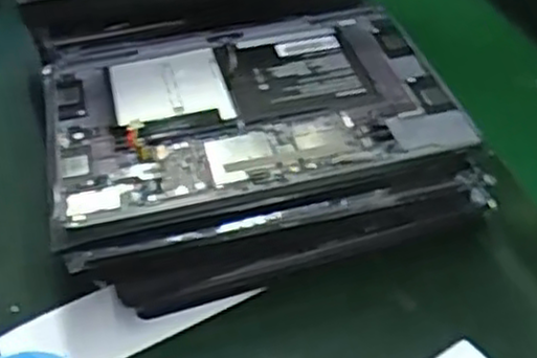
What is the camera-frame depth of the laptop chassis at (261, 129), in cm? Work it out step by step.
Edge pixels: (52, 218), (476, 126)
Physical size across the line of sight ~ 29.0 cm
Apparent size = sqrt((476 - 52)**2 + (218 - 126)**2) = 434 px
Focal length ~ 770 px
Depth = focal length * physical size / apparent size = 770 * 29.0 / 434 = 51.5 cm
